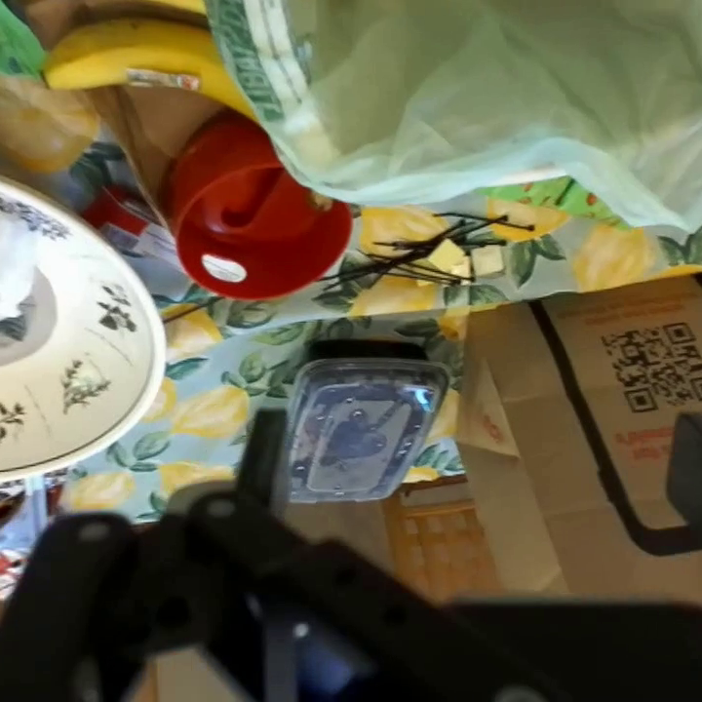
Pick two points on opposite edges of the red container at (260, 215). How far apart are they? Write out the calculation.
True size ≈ 13.0 cm
Opposite edges: (175, 159), (314, 281)
Size in the image = sqrt((314 - 175)^2 + (281 - 159)^2) = 185 px
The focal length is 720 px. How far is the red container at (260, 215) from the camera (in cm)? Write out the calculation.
Depth = focal length * true size / size in the image = 720 * 13.0 / 185 = 50.6 cm
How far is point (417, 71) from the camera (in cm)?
29.4
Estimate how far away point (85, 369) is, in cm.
60.9
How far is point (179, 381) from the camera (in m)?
0.67
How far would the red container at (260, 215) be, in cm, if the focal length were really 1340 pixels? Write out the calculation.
Depth = focal length * true size / size in the image = 1340 * 13.0 / 185 = 94.2 cm
